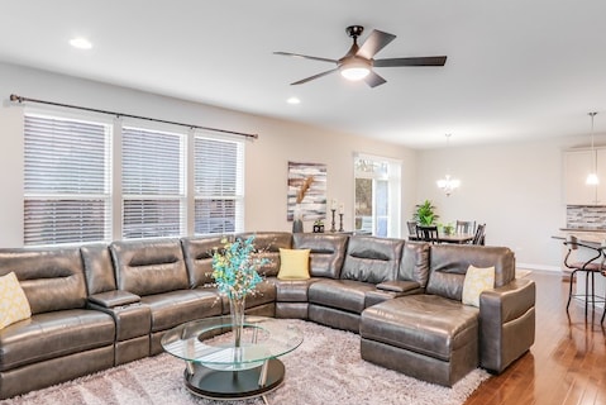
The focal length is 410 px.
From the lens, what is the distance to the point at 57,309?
3.54 metres

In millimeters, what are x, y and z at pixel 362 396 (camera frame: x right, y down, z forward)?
(428, 1412, 3022)

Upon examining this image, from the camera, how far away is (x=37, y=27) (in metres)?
3.08

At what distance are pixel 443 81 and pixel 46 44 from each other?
3872 millimetres

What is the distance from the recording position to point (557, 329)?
187 inches

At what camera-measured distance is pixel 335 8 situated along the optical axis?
2.83m

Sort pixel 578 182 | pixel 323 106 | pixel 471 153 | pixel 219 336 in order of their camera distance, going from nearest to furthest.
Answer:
pixel 219 336
pixel 323 106
pixel 578 182
pixel 471 153

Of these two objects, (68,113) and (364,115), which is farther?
(364,115)

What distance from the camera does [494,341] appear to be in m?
3.51

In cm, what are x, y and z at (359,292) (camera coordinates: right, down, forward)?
(60, 96, 442)

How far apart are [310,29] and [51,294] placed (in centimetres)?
313

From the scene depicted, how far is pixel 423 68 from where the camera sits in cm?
412

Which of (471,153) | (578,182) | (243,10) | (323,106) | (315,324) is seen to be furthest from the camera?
(471,153)

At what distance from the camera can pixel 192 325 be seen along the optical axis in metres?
3.37

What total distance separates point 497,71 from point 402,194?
5773mm

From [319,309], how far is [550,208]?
6267mm

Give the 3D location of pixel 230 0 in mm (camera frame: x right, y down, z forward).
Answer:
(-479, -1329, 2709)

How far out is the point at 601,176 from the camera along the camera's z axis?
7788mm

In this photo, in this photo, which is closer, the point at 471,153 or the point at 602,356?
the point at 602,356

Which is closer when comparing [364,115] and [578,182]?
[364,115]

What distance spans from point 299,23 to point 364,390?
109 inches

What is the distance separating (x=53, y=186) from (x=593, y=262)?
6.77 meters

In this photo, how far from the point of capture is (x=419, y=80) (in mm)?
4526
